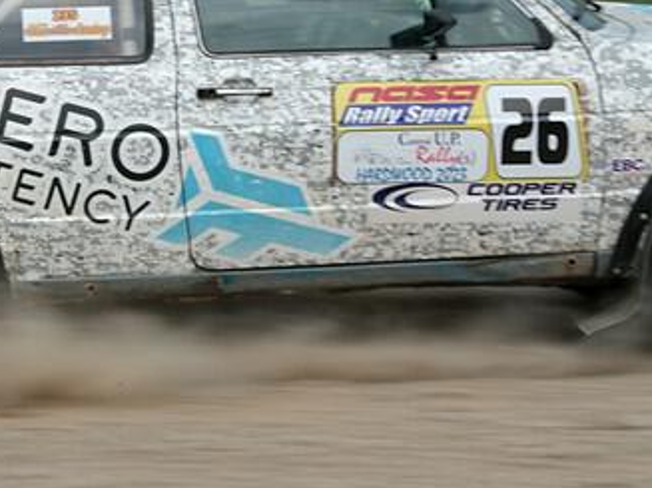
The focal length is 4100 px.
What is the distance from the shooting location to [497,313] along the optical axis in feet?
50.9

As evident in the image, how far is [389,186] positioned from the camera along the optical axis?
43.6 feet

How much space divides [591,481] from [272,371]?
8.82 feet

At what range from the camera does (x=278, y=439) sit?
11.9 metres

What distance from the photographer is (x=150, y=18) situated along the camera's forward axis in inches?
518

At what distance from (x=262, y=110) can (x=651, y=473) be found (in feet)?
7.92

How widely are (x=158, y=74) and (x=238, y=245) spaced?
0.63 m

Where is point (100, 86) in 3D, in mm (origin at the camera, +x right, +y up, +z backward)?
(-720, 503, -13082)

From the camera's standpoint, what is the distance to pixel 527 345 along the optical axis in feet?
47.2

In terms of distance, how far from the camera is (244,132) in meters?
13.1

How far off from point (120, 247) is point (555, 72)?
60.6 inches

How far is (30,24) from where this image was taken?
43.1ft

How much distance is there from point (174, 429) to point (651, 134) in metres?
2.15

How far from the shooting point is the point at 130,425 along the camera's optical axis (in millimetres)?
12375

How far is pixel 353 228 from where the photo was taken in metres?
13.3

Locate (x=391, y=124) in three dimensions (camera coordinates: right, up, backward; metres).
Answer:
(0.21, 0.39, -13.25)

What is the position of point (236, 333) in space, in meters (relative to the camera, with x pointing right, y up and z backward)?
(-0.32, -0.32, -14.64)

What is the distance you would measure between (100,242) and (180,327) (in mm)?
1501
